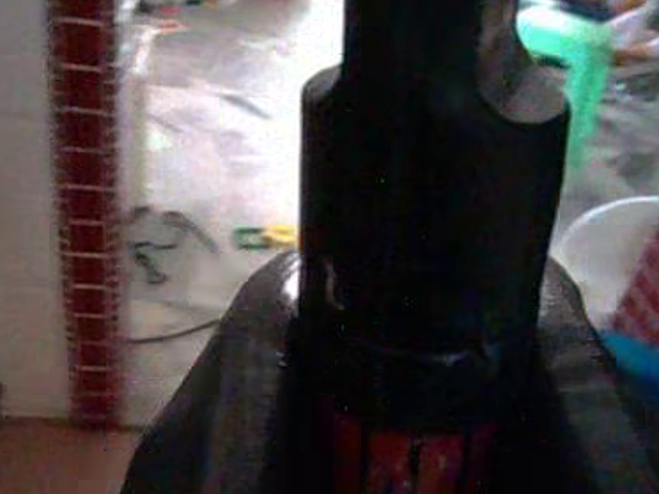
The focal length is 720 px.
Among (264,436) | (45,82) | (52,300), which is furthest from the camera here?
(52,300)

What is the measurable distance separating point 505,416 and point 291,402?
0.83 inches

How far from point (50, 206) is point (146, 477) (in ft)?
2.812

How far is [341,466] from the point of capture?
2.85 inches

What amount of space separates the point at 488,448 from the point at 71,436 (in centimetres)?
107.6

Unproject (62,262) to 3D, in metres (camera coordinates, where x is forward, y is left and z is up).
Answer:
(0.895, 0.329, -0.019)

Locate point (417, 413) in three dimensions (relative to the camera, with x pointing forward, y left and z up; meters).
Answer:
(0.066, -0.008, -0.015)

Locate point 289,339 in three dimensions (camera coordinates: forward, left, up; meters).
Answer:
(0.070, 0.004, -0.009)

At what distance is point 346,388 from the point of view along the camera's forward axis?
6.7cm

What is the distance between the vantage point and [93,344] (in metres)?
0.968

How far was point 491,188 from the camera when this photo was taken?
5.8 cm

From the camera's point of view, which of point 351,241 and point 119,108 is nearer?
point 351,241

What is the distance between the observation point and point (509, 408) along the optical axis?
6.9cm

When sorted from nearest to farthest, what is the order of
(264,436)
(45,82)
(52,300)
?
(264,436) → (45,82) → (52,300)

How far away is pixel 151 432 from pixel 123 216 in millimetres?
856

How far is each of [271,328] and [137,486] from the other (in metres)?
0.019

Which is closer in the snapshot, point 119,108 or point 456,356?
point 456,356

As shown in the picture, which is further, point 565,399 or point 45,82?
point 45,82

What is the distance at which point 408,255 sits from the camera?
0.060 metres

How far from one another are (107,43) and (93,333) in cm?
39.9

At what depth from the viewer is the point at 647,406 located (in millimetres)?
65

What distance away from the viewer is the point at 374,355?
64 millimetres

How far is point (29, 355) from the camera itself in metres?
0.984
